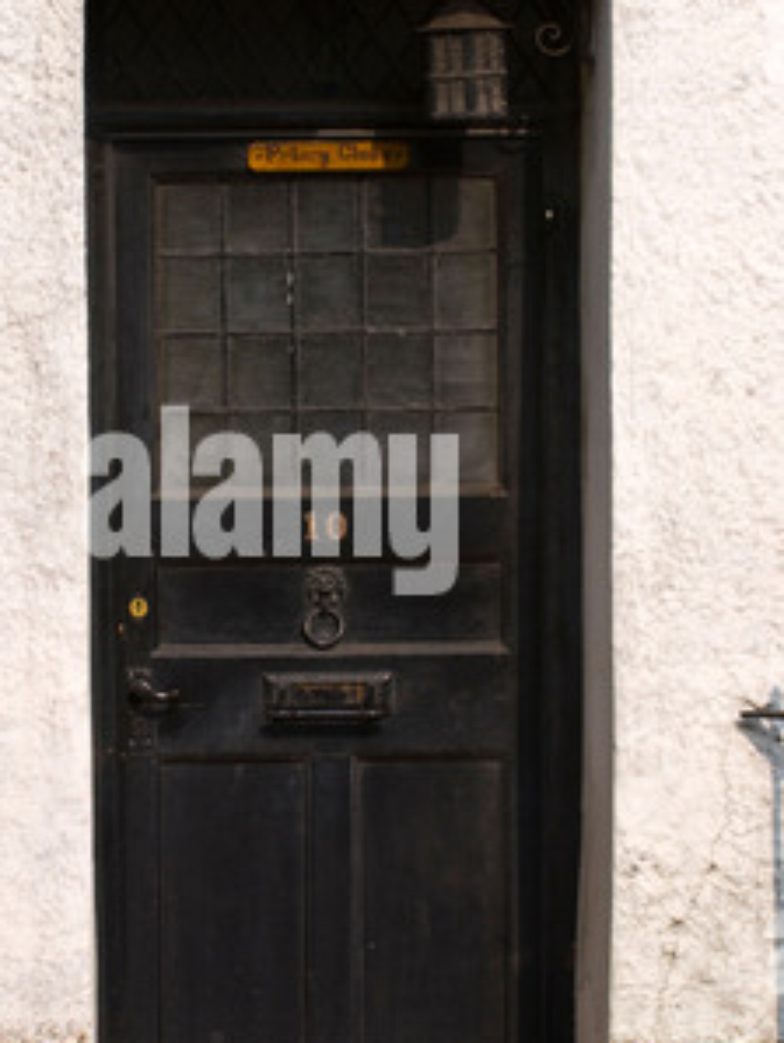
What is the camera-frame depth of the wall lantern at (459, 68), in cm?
576.2
